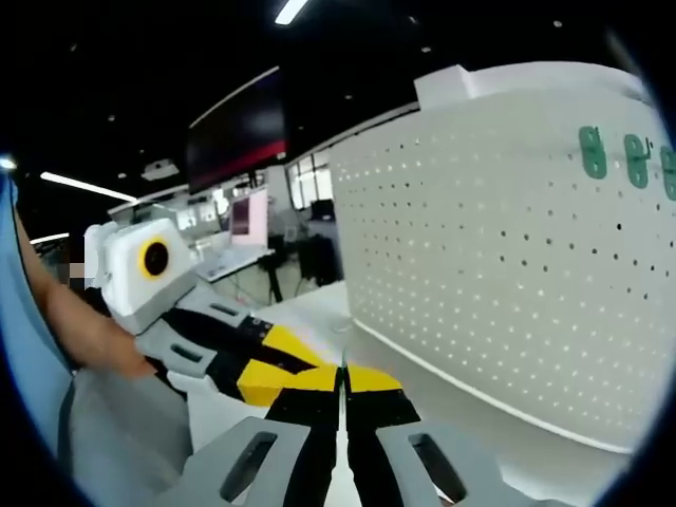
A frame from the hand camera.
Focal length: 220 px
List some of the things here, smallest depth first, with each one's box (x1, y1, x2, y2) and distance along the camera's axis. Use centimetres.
large black television: [186, 68, 287, 193], 61.6 cm
black office chair: [296, 236, 338, 294], 278.0 cm

